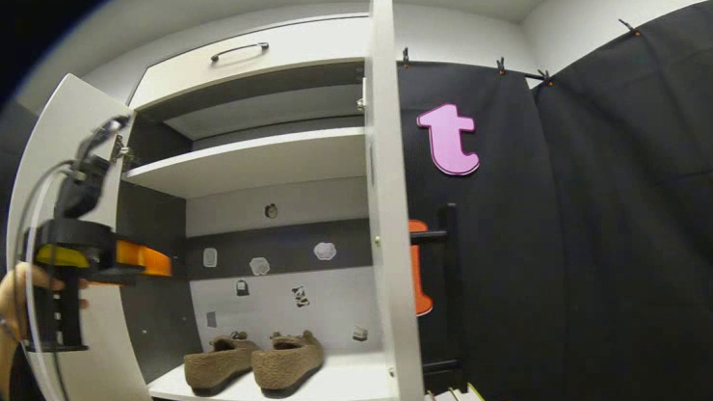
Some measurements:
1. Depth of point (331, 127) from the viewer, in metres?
Around 0.844 metres.
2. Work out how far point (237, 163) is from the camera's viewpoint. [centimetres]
The depth is 58.7 centimetres.
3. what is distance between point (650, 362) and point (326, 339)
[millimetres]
Roughly 979 millimetres.
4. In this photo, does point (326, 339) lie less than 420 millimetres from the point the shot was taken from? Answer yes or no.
no
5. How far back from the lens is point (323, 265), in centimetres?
Depth: 77.3 centimetres.
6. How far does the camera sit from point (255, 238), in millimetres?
About 796 millimetres.
